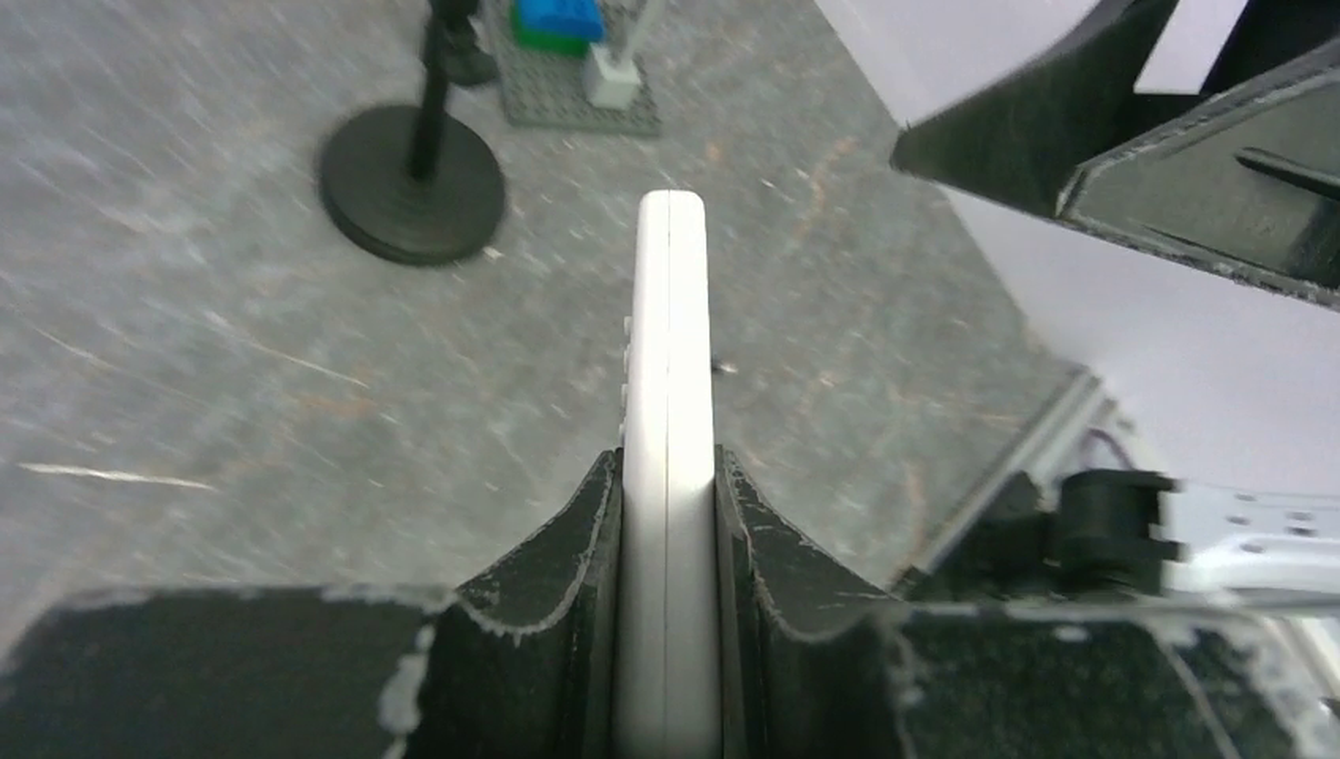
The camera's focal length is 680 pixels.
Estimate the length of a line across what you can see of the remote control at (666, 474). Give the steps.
Actual span: about 1.6 cm
Edge pixels: (623, 474), (715, 474)
Span in pixels = 715 - 623 = 92 px
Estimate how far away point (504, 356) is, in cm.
43.0
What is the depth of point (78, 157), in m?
0.35
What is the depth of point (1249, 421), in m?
0.66
